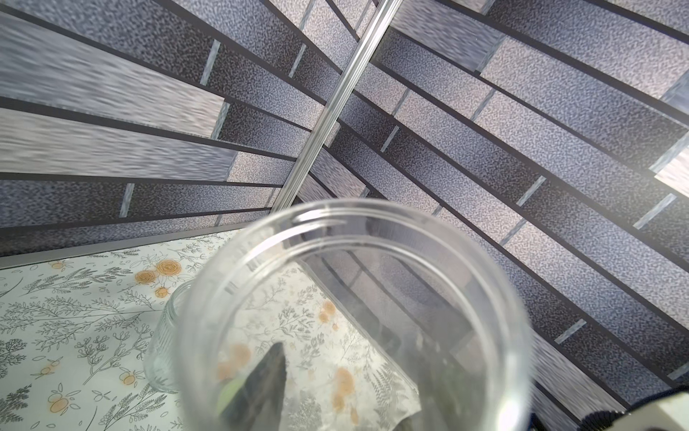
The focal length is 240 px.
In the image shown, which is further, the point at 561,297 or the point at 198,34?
the point at 561,297

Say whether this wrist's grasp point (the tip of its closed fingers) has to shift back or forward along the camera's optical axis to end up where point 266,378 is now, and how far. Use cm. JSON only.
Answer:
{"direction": "back", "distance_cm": 2.2}

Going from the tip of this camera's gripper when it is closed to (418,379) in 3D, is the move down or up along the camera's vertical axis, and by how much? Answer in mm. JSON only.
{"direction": "down", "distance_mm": 156}

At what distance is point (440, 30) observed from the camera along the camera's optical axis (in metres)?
0.568

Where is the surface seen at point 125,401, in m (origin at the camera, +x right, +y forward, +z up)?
(-0.273, 0.295, -0.215)

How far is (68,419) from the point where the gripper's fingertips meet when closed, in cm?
38.0

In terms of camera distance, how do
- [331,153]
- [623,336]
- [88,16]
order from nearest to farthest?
[88,16] → [623,336] → [331,153]

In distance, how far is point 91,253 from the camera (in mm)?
409

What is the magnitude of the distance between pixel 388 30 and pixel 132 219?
708mm

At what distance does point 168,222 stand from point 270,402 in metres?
0.588

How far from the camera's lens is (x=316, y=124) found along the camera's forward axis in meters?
0.710

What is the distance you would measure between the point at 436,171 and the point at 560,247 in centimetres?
29.2

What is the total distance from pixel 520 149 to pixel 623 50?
0.212 metres

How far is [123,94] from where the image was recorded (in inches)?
13.70

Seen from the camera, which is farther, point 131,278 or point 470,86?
point 470,86

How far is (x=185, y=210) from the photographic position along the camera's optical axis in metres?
0.549

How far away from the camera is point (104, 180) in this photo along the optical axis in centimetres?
39.3

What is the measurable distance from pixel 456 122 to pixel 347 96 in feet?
0.983

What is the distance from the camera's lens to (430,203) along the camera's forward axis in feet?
1.986

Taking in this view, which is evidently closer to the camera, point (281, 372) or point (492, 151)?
point (281, 372)

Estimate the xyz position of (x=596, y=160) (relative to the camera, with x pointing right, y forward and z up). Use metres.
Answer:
(0.477, 0.463, 0.097)

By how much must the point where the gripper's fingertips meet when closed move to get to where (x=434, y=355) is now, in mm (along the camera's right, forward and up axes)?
(77, 121, -68)

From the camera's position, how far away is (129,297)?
1.261ft

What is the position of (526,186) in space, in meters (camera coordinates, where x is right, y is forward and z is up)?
(0.381, 0.515, 0.056)

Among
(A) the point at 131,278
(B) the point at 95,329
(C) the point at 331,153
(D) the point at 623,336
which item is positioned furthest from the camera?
(C) the point at 331,153

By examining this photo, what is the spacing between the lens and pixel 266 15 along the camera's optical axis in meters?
0.429

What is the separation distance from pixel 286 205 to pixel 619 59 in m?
0.810
